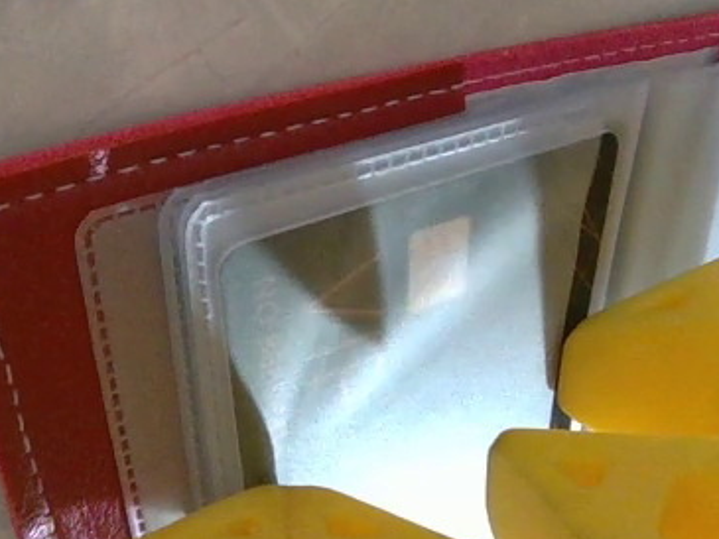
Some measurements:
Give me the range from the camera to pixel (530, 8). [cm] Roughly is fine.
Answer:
9 centimetres.
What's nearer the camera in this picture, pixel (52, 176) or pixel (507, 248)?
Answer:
Pixel (52, 176).
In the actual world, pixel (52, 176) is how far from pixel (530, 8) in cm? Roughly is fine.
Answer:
6 centimetres.
